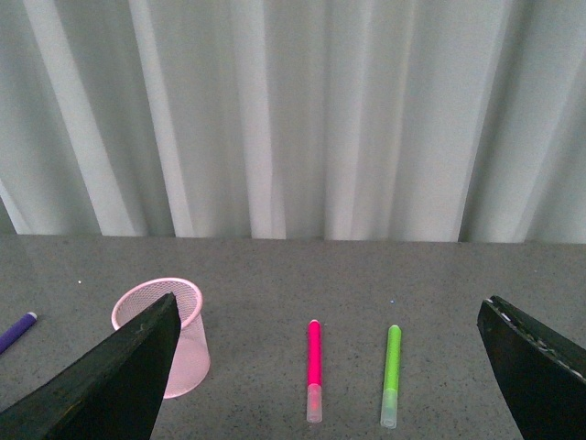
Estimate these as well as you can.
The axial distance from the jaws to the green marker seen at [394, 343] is 23.1 cm.
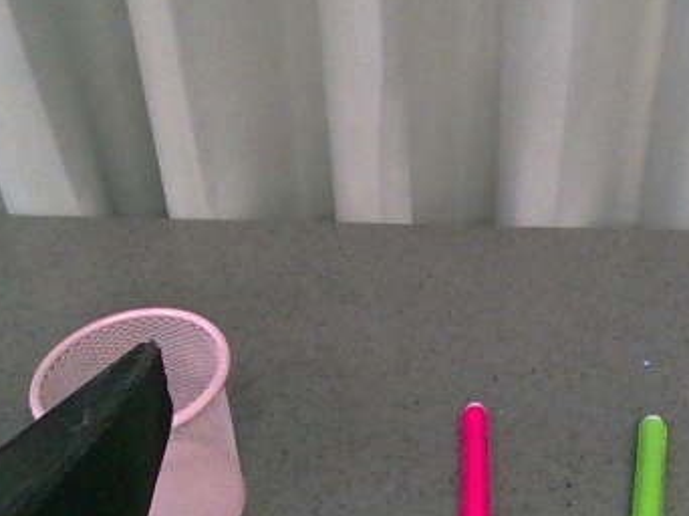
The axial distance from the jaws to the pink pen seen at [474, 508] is 19.6 cm.
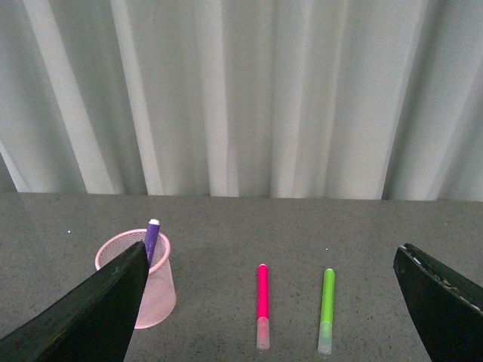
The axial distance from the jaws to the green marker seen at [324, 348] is 13.4 cm.
